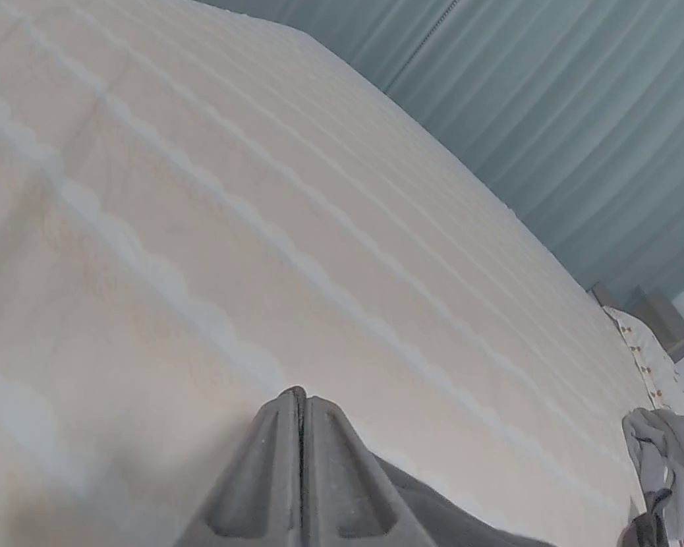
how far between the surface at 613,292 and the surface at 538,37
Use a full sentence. Going straight from the surface at 613,292 to the surface at 538,37 covers 118.7cm.
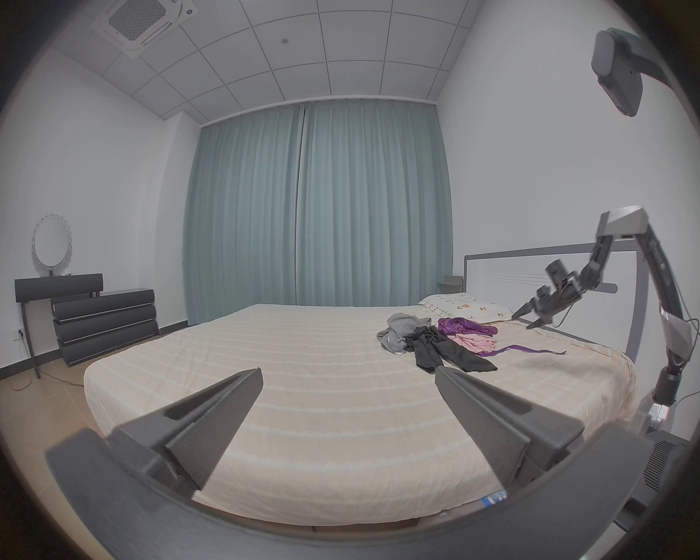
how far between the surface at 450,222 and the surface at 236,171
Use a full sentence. Going straight from the surface at 450,222 to the surface at 236,171 covers 260.1cm.
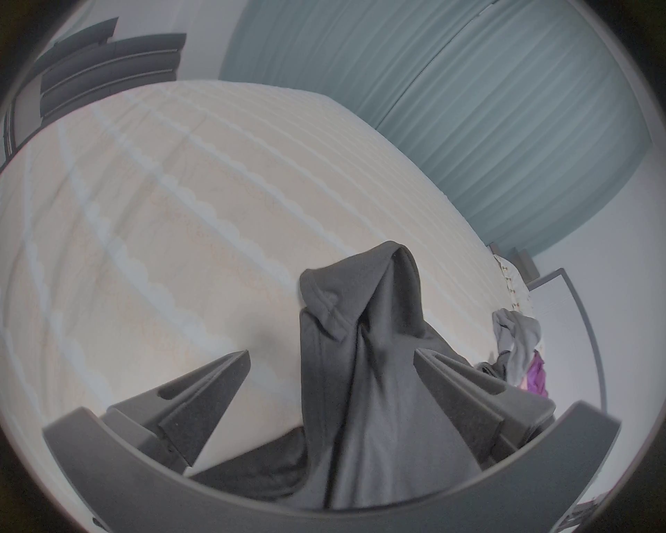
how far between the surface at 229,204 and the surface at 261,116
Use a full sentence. Going straight from the surface at 229,204 to the surface at 261,116 covers 27.0cm.
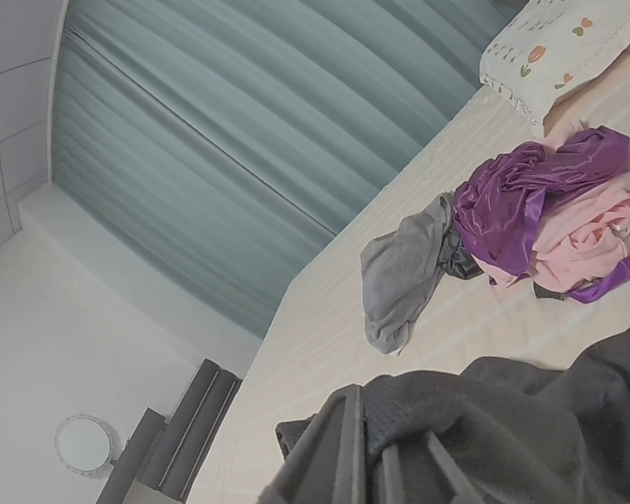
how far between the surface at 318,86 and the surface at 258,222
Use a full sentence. Going straight from the surface at 318,86 to the surface at 258,222 covers 101.4cm.
